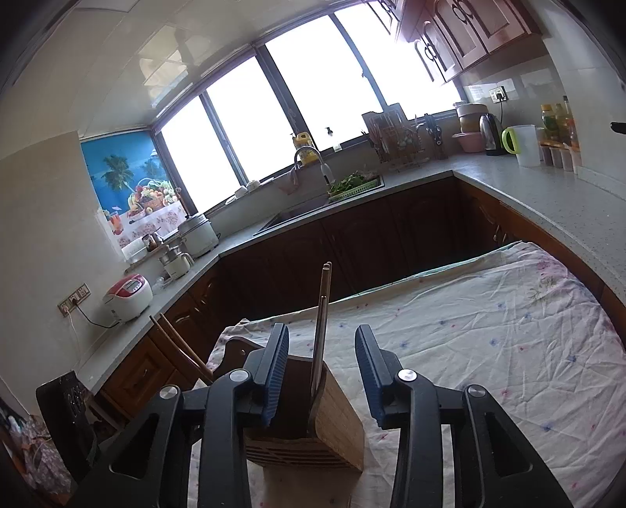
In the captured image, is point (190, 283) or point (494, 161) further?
point (190, 283)

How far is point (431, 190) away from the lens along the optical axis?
100.2 cm

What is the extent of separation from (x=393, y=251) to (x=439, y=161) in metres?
0.603

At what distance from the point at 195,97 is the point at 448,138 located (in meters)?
2.140

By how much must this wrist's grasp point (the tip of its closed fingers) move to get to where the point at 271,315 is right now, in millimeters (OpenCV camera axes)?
(-320, 289, 1474)

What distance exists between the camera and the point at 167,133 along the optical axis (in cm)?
181.2

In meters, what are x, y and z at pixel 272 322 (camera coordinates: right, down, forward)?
(-0.106, 0.129, 0.552)

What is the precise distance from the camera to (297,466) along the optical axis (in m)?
0.206

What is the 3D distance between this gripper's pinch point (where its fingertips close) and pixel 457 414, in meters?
0.084

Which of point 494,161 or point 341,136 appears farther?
point 341,136

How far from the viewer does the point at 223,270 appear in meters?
1.457

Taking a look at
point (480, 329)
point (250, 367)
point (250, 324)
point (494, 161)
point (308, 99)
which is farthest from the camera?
point (308, 99)

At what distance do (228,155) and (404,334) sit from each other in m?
2.067

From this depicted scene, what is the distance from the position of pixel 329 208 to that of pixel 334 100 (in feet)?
3.346

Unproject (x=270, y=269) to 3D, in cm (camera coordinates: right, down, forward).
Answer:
(-28.2, 1.0, 141.3)

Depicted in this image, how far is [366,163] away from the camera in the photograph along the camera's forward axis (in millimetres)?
1480

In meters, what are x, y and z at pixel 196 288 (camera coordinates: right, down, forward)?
(-0.681, 0.114, 1.224)

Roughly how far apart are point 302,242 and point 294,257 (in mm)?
107

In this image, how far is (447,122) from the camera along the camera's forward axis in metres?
1.192

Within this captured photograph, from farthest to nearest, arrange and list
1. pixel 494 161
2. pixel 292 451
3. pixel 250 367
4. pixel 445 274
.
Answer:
1. pixel 494 161
2. pixel 445 274
3. pixel 292 451
4. pixel 250 367

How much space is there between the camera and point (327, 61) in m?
1.328

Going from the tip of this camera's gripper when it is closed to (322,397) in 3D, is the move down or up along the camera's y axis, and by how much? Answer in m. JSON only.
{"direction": "down", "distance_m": 0.067}

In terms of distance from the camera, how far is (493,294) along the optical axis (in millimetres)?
327

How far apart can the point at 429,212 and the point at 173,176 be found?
227.4cm

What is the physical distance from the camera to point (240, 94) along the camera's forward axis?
1.572 metres

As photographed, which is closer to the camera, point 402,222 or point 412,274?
point 402,222

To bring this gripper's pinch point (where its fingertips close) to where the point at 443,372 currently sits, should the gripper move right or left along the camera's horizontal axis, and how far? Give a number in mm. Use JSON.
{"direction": "right", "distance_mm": 164}
